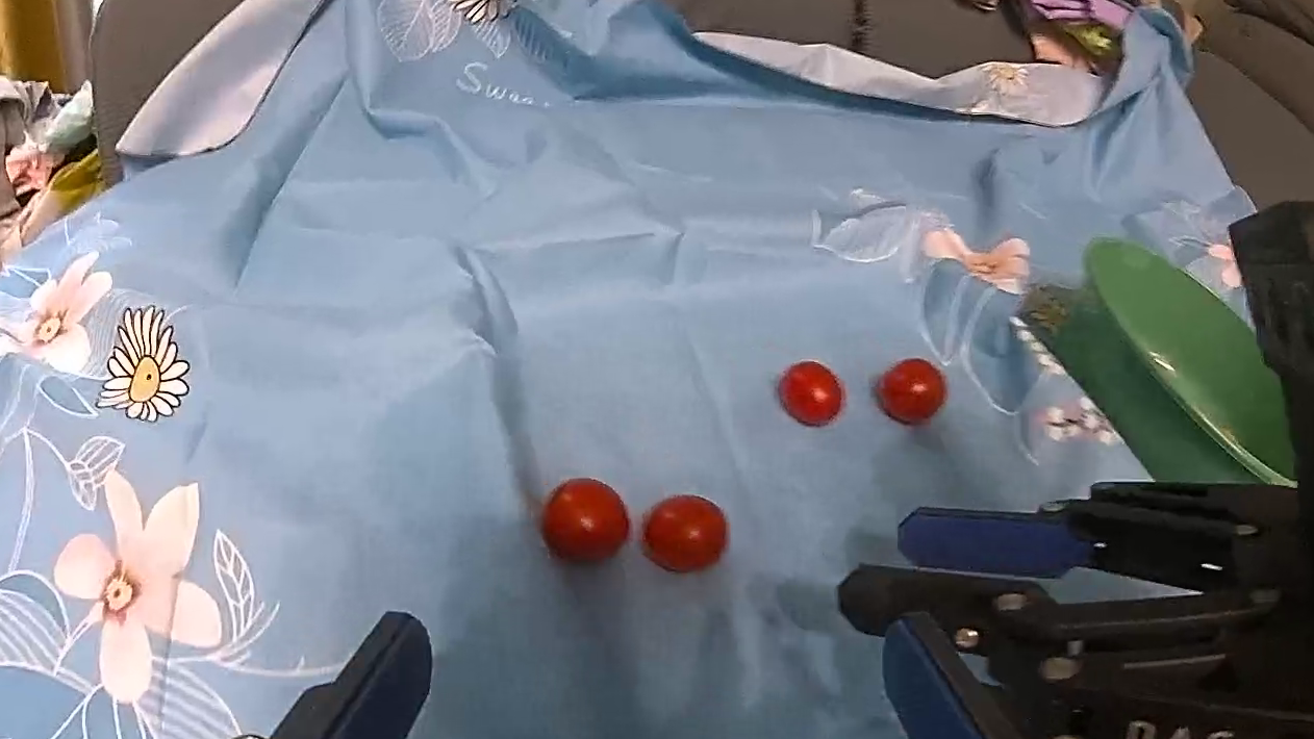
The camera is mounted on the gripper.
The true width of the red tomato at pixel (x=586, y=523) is 2.9 centimetres.
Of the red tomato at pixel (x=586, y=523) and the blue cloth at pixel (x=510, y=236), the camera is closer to the red tomato.
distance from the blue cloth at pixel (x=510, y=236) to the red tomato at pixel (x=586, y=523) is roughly 15.9 centimetres
